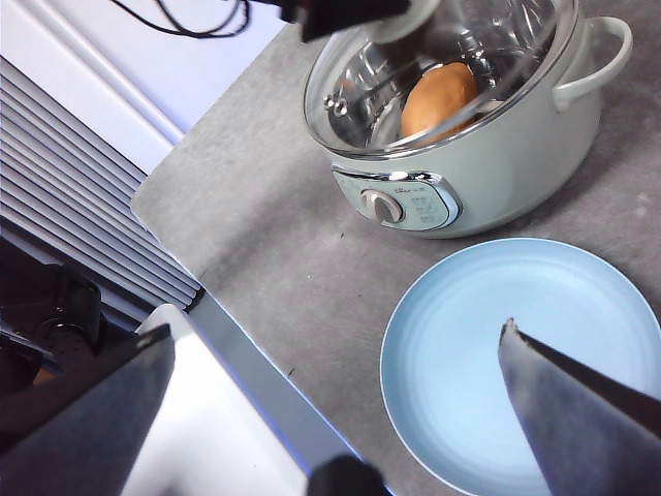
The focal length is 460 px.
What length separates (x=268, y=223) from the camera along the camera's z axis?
60.3 cm

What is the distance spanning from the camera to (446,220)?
0.385m

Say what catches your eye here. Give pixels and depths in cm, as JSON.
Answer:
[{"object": "steamer", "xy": [486, 186], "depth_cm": 36.5}, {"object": "plate", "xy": [454, 351], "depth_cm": 38.4}, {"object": "orange-brown potato", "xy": [438, 98], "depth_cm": 40.5}, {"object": "raised lid", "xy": [413, 61], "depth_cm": 46.5}, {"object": "white panel", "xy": [228, 413], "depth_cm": 47.6}]

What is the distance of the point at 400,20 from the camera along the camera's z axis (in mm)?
368

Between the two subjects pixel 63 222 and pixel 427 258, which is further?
pixel 63 222

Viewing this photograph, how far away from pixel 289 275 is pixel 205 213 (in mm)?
225

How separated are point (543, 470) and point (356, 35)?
1.343ft

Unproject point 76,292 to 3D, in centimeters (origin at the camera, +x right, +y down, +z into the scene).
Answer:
(-25.4, 4.5, 45.5)

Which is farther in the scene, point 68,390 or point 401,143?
point 401,143

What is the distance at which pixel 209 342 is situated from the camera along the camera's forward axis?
1.853 feet

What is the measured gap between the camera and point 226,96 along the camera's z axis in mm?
858

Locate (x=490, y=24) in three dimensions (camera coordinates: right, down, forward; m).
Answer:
(0.139, -0.205, 0.430)

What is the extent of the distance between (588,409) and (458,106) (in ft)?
1.149

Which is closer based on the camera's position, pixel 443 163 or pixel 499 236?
pixel 443 163

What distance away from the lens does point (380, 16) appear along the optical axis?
35.4 centimetres

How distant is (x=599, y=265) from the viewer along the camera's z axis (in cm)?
34.5

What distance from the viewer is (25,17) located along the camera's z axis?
1.150m

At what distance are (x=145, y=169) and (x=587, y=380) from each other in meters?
1.600
